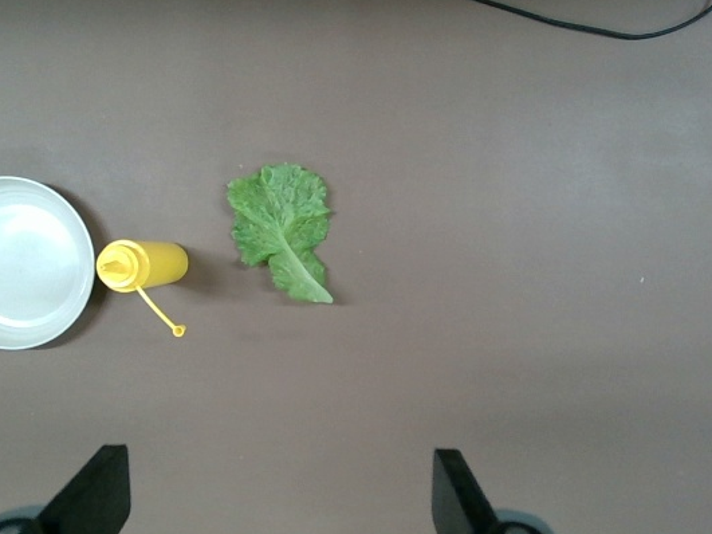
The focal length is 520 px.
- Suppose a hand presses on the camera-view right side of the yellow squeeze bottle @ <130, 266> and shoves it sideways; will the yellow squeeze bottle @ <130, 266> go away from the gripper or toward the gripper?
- Away from the gripper
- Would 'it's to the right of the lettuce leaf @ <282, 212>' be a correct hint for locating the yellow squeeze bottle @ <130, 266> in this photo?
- No
